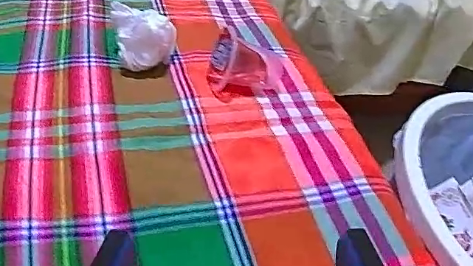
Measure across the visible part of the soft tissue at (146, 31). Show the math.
Actual size ≈ 3.9 cm
Opposite edges: (117, 38), (173, 25)
Size in the image = √((173 - 117)² + (38 - 25)²) = 57 px
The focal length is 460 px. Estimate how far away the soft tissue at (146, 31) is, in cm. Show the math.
Distance from the camera = focal length · actual size / size in the image = 460 · 3.9 / 57 = 31.5 cm
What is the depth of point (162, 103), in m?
0.286
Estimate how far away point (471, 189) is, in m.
0.342
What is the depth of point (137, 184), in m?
0.234
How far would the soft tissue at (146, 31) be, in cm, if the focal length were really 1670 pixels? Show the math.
Distance from the camera = focal length · actual size / size in the image = 1670 · 3.9 / 57 = 114.3 cm
